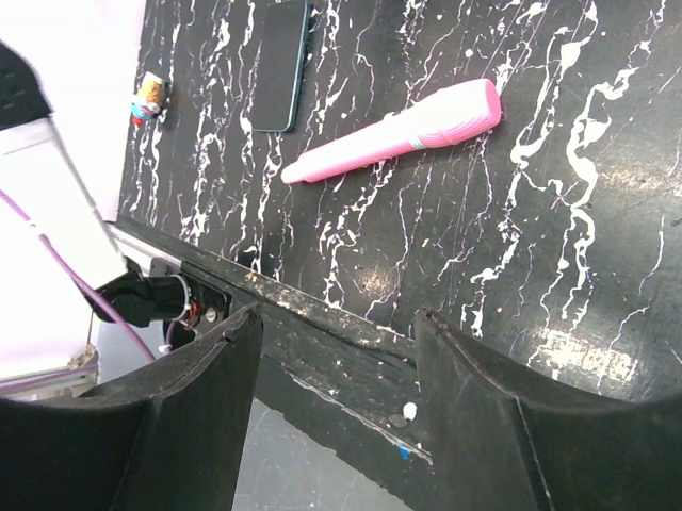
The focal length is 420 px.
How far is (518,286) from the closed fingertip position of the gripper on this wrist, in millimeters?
228

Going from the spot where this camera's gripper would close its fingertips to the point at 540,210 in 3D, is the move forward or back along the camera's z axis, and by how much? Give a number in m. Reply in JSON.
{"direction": "forward", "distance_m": 0.169}

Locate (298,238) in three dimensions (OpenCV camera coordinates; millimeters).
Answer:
(-48, -24, 473)

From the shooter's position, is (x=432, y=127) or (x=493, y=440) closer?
(x=493, y=440)

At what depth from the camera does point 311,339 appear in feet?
1.53

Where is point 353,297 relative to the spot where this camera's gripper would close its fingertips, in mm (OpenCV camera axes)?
(13, 19, 278)

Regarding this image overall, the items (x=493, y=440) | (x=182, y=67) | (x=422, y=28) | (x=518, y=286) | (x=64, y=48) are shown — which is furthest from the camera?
(x=64, y=48)

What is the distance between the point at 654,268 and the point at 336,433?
0.32 meters

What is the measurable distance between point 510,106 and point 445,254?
131 mm

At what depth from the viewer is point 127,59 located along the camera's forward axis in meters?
0.73

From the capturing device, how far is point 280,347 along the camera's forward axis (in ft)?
1.62

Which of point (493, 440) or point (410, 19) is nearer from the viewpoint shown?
point (493, 440)

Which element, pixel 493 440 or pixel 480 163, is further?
pixel 480 163

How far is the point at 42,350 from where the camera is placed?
0.76 meters

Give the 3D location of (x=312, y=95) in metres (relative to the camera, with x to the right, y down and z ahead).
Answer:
(-0.032, -0.182, 0.461)

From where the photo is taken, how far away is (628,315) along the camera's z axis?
284mm

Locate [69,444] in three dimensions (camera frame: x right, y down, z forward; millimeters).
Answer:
(-32, 22, 48)

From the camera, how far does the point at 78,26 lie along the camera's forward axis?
2.193 ft

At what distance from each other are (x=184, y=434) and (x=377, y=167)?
1.182ft

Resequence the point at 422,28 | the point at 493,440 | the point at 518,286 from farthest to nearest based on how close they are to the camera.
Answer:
the point at 422,28
the point at 518,286
the point at 493,440

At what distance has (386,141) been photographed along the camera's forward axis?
1.196ft

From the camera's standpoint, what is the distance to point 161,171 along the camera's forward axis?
654 millimetres

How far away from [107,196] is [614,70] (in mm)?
790

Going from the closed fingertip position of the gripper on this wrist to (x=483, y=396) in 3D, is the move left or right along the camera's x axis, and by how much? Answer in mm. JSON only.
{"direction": "right", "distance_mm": 28}

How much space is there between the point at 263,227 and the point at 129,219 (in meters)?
0.35

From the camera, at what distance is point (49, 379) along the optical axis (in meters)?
0.75

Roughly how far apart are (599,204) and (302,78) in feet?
1.09
